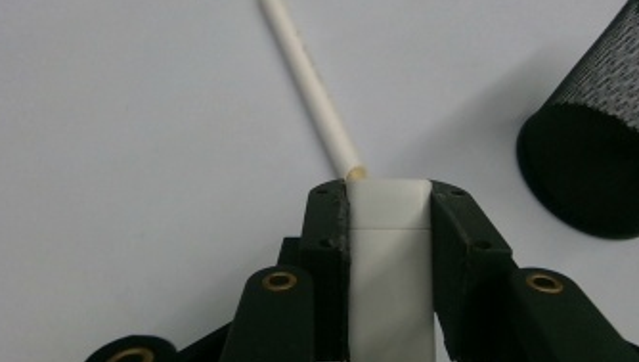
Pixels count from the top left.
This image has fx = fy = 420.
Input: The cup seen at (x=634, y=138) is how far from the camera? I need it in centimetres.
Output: Estimated at 15.7 cm.
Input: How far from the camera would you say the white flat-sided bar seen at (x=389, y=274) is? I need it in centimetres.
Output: Approximately 8.8 cm.
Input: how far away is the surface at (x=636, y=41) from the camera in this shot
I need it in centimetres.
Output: 14.5 cm from the camera.
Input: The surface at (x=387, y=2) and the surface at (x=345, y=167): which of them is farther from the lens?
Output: The surface at (x=387, y=2) lies farther out.
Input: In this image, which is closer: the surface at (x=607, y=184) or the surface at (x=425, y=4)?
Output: The surface at (x=607, y=184) is closer to the camera.
